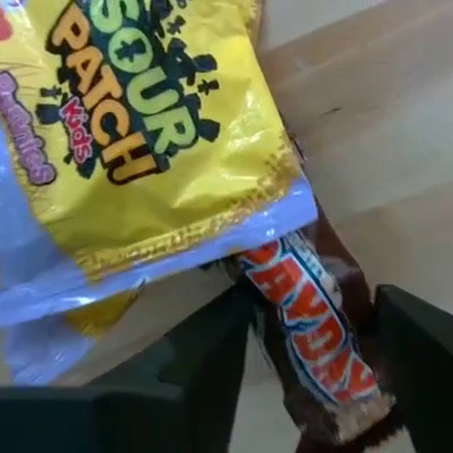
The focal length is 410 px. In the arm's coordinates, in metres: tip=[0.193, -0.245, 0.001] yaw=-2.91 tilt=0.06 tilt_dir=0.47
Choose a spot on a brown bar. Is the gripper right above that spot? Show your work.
Brown bar: at (312, 330)
Spot straight below the gripper: (312, 301)
Offset right in the image: about -0.001 m
Offset up in the image: about 0.001 m
Image right, in the arm's axes = (cos(yaw), sin(yaw)) = (cos(-2.91), sin(-2.91)) = (-0.973, -0.230)
Image up, in the arm's axes = (-sin(yaw), cos(yaw)) = (0.230, -0.973)
Move = offset right * image right + offset up * image up = -0.001 * (-0.973, -0.230) + 0.001 * (0.230, -0.973) = (0.001, -0.001) m
Goal = tip + move = (0.193, -0.245) + (0.001, -0.001) = (0.194, -0.246) m
Distance to move = sqrt(0.001^2 + (-0.001)^2) = 0.001 m
Lined up (within 0.02 m)? 0.001 < 0.02, so yes
